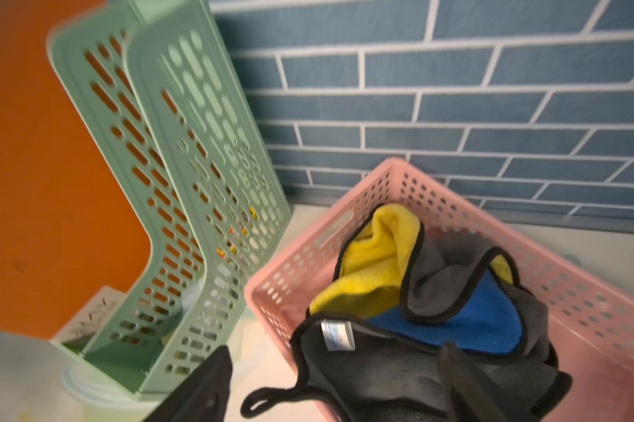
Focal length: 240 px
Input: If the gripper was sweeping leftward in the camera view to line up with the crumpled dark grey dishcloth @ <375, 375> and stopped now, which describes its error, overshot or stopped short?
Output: overshot
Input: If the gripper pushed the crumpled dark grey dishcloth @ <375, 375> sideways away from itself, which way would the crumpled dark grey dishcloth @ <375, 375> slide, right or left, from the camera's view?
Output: right
